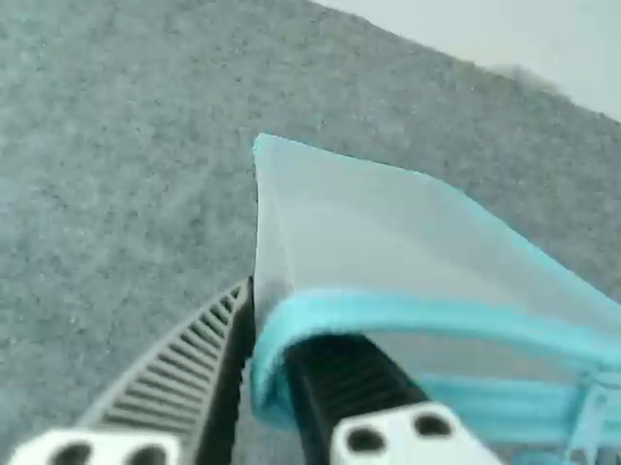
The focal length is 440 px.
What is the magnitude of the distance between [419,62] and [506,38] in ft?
0.24

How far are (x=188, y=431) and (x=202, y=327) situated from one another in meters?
0.03

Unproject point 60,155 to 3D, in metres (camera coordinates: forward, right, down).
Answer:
(0.266, -0.150, -0.048)

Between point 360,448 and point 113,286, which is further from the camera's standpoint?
point 113,286

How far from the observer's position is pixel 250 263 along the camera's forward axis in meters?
0.25

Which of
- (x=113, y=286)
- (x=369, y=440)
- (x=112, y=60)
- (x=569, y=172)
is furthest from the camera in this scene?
(x=569, y=172)

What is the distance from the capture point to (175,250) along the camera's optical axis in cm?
24.8

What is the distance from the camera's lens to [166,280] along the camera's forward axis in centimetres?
23.8

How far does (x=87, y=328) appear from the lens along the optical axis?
217 millimetres

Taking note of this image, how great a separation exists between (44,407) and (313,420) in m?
0.17

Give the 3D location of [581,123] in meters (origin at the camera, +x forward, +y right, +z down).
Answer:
(0.383, 0.237, -0.097)

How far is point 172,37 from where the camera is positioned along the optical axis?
0.34 metres

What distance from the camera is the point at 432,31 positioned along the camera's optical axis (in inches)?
15.13

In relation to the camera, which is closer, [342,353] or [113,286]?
[342,353]

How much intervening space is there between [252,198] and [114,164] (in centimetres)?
8.6

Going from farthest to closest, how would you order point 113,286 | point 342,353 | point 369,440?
point 113,286
point 342,353
point 369,440

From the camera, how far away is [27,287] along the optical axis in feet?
0.73

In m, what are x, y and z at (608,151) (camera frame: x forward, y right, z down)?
(0.370, 0.252, -0.070)

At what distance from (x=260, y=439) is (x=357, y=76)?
0.914ft

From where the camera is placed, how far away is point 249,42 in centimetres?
35.2

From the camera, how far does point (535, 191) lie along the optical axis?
0.33 meters

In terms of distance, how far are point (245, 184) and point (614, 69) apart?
0.32 meters
